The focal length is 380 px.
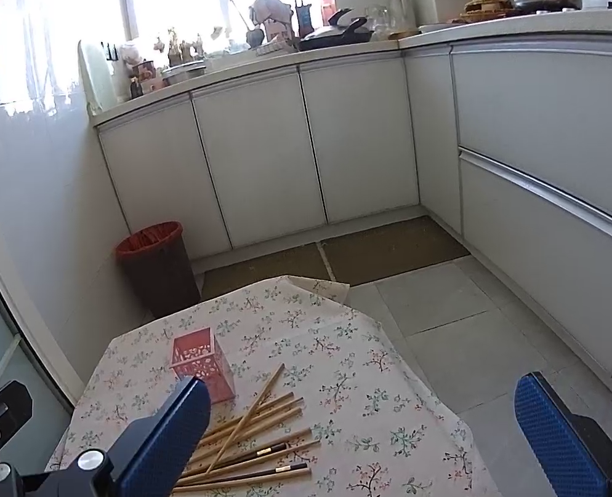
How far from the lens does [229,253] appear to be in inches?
61.67

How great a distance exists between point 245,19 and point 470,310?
173.2cm

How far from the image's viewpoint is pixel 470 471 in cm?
36.2

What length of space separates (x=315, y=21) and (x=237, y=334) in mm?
1648

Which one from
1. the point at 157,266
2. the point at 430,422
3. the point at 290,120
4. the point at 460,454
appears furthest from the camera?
the point at 290,120

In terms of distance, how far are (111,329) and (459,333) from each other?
3.505 ft

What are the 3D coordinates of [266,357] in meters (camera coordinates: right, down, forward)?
(-0.072, 0.189, 0.649)

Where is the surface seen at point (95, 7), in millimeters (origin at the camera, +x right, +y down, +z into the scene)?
(-976, -1066, 1239)

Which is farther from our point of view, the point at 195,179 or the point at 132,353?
the point at 195,179

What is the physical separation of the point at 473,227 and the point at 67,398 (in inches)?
47.52

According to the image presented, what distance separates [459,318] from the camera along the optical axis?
3.255 feet

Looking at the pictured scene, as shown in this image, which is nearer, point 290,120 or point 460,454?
point 460,454

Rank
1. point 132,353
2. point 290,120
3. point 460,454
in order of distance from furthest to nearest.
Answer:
point 290,120 > point 132,353 > point 460,454

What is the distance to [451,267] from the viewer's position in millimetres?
1224

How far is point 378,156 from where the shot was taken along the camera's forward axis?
1452 mm

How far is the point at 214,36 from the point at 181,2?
31.0cm

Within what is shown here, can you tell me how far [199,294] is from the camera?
56.04 inches

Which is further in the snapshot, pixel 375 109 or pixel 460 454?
pixel 375 109

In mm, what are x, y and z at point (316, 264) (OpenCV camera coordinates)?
(41, 62, 1449)

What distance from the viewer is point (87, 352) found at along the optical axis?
3.044 feet

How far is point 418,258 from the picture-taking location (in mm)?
1328

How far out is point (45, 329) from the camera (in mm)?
629

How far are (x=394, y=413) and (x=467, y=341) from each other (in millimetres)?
526
